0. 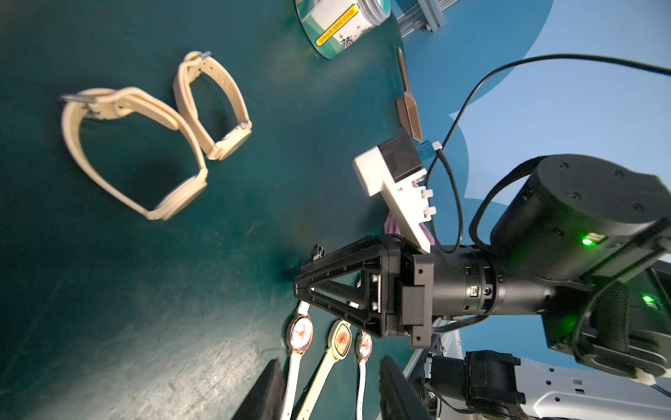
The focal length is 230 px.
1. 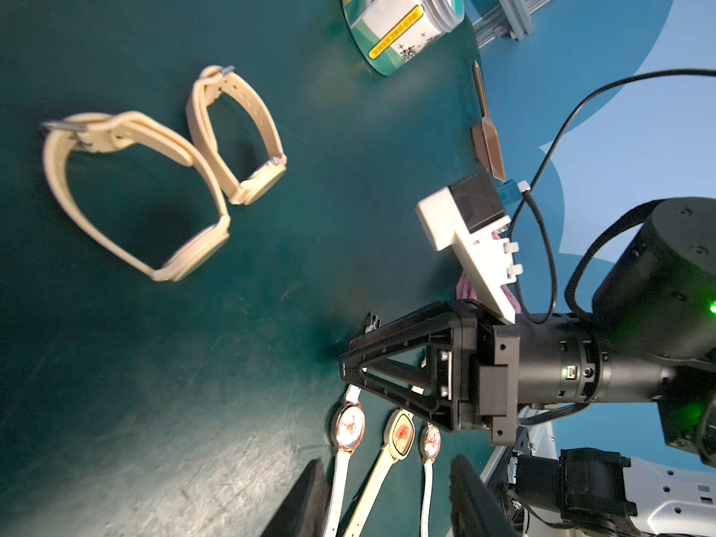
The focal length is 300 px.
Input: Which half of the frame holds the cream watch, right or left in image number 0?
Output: Left.
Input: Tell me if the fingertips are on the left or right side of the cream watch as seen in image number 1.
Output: Right.
